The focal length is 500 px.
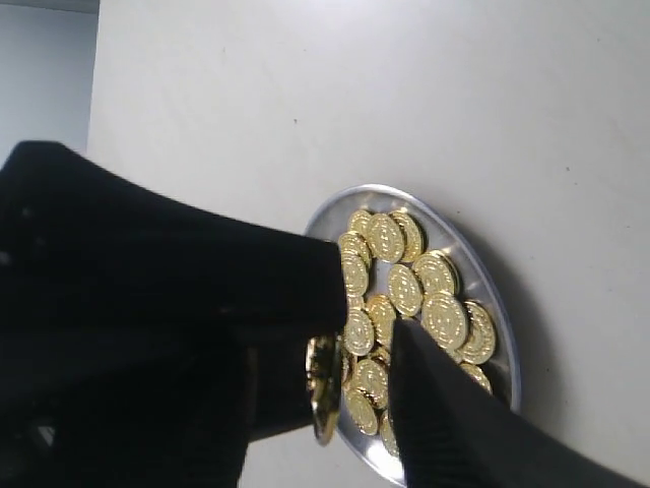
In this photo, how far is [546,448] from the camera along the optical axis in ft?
0.23

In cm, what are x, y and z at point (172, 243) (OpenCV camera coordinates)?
(-3.3, 0.5, 10.9)

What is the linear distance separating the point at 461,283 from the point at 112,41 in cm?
69.7

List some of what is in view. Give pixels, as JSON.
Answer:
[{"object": "coin", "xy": [322, 391]}]

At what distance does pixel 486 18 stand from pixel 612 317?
0.16 m

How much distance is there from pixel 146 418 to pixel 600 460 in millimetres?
239

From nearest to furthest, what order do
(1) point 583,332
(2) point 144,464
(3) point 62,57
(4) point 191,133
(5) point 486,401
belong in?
(2) point 144,464 < (5) point 486,401 < (1) point 583,332 < (4) point 191,133 < (3) point 62,57

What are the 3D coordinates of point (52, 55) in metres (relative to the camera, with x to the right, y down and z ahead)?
(-0.594, -0.364, 1.107)

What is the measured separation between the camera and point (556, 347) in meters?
0.25

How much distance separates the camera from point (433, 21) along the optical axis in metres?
0.28

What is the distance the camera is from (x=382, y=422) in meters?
0.35

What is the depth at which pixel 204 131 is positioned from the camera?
54.3cm

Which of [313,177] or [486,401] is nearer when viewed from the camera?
[486,401]

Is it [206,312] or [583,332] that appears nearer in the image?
[206,312]

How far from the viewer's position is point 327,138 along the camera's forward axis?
37.3 cm

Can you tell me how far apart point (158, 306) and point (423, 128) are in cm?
22.8

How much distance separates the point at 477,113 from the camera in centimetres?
26.7

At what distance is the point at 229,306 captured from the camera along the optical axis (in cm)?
10.8
